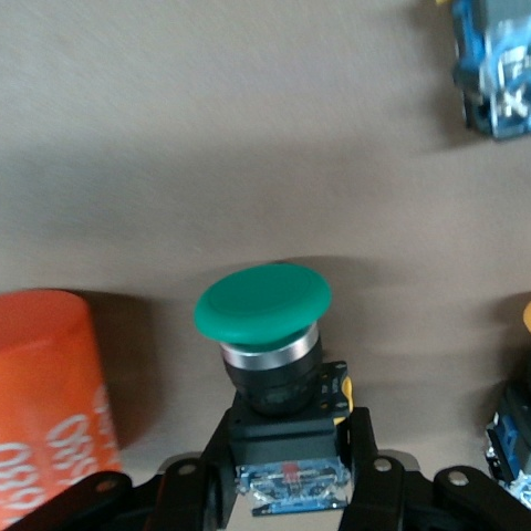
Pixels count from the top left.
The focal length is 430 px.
Operator: How about the green-capped button at pixel (260,304), does it exceed 9 centimeters across?
Robot: no
